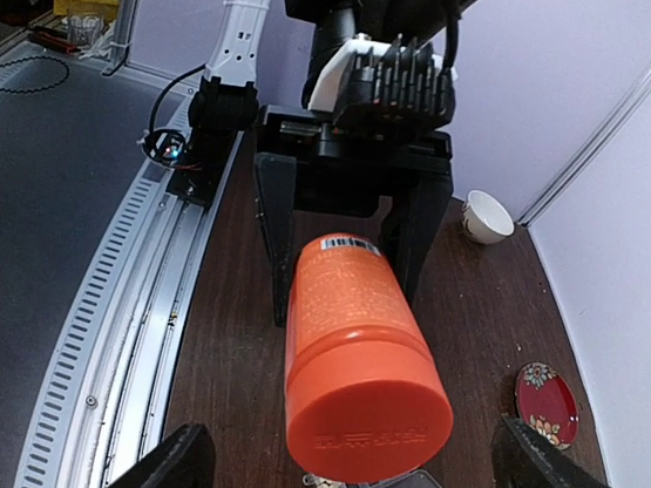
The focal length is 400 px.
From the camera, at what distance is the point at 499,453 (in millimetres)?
91

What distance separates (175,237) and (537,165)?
800 millimetres

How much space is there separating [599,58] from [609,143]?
212mm

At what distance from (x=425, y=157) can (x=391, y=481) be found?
0.369 metres

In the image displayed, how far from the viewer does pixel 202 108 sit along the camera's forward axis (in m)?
0.480

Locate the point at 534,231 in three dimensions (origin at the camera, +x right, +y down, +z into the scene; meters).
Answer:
(0.530, -0.029, 0.916)

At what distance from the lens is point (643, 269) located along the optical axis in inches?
23.37

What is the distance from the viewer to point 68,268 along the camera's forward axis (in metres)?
0.393

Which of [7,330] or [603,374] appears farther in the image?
[603,374]

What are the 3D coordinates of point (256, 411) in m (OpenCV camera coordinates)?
(-0.074, 0.175, 0.390)

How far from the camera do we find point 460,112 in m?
0.745

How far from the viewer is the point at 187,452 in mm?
81

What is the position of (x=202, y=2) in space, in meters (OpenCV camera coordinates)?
(-0.224, -0.424, 0.595)

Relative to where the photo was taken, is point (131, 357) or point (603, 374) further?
point (603, 374)

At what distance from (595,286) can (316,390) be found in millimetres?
817

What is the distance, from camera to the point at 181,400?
0.365 metres

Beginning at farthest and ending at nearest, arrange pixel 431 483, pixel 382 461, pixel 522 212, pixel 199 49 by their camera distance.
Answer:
pixel 522 212 → pixel 199 49 → pixel 431 483 → pixel 382 461

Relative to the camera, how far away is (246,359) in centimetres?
42.5

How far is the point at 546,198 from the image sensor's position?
2.916 ft

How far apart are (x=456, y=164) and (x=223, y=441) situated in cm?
73.2

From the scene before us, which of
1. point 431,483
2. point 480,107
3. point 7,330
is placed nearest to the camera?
point 7,330

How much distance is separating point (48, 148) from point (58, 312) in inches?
10.59

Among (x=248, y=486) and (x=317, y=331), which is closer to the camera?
(x=317, y=331)
